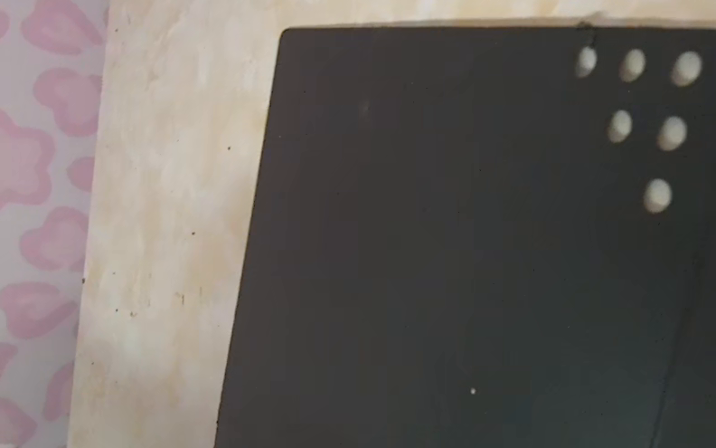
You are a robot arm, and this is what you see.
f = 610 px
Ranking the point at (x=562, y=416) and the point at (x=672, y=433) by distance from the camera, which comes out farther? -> the point at (x=562, y=416)
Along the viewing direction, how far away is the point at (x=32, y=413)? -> 65.9cm
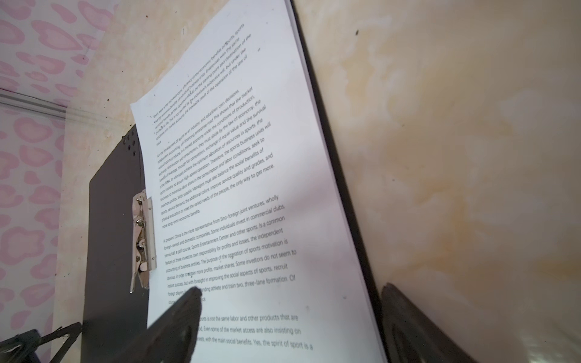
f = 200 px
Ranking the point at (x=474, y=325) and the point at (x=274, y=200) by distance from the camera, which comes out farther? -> the point at (x=274, y=200)
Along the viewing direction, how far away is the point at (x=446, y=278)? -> 8.3cm
